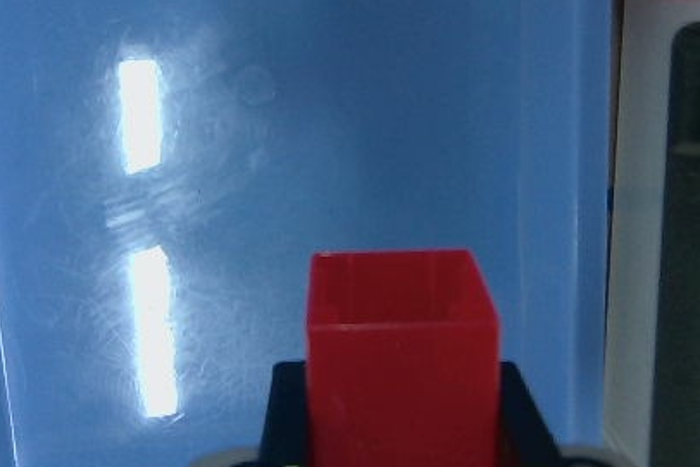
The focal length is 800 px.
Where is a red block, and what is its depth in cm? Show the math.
Pixel: (428, 464)
Endpoints: (309, 391), (497, 391)
Apparent size = 497 - 309 = 188 px
Physical size ≈ 3.1 cm
Distance = focal length × physical size / apparent size = 800 × 3.1 / 188 = 13.2 cm
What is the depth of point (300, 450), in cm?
12.4
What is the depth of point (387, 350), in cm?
13.1
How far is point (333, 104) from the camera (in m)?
0.31
